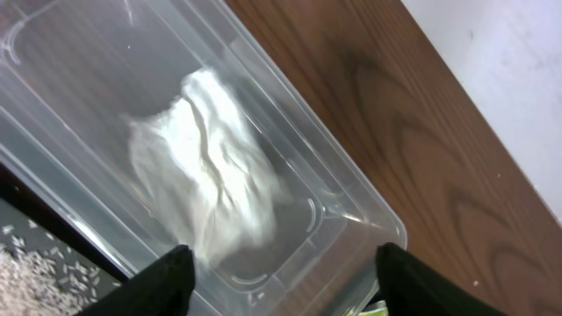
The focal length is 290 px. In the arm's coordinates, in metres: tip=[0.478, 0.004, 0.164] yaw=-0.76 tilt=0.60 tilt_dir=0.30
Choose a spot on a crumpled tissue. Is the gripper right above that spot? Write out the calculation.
Crumpled tissue: pixel (206, 171)
Going straight down, the gripper lands at: (223, 206)
Error right in the image: about -0.015 m
Error up in the image: about 0.030 m
Image right, in the arm's axes = (cos(yaw), sin(yaw)) = (cos(-0.76), sin(-0.76)) = (0.725, -0.689)
Image up, in the arm's axes = (-sin(yaw), cos(yaw)) = (0.689, 0.725)
Move = error right * image right + error up * image up = -0.015 * (0.725, -0.689) + 0.030 * (0.689, 0.725) = (0.010, 0.032) m
Goal = tip + move = (0.478, 0.004) + (0.010, 0.032) = (0.488, 0.036) m
Length of the move = sqrt(0.010^2 + 0.032^2) = 0.034 m
Lined up (within 0.02 m)? 0.034 >= 0.02, so no
